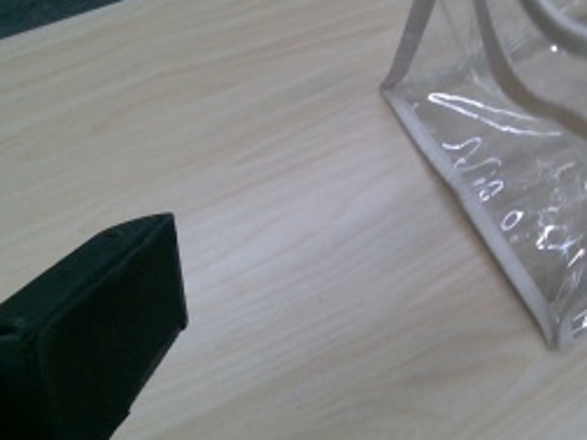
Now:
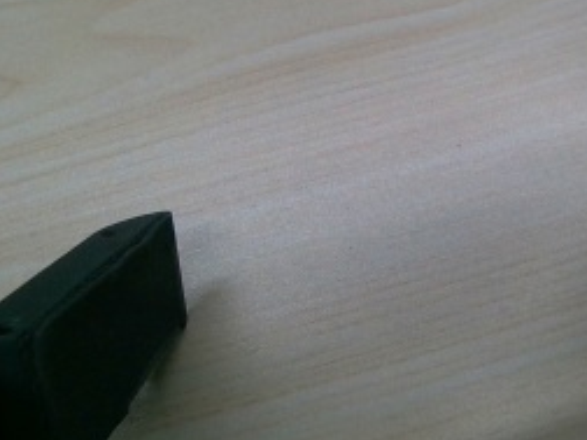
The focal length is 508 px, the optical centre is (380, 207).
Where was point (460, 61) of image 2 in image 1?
out of view
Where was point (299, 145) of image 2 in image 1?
out of view
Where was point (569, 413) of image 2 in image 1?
out of view
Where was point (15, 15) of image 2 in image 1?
out of view
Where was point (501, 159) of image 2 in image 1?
out of view
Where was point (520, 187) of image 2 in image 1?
out of view
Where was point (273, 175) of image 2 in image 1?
out of view
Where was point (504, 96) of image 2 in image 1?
out of view
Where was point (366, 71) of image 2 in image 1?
out of view
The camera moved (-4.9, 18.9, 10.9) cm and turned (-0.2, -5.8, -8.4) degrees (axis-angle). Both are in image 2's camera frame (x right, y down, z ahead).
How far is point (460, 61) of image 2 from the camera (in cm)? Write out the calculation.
In image 1: out of view, so can't triangulate
Depth ≈ 12.9 cm
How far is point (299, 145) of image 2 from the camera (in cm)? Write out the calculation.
In image 1: out of view, so can't triangulate
Depth ≈ 11.9 cm
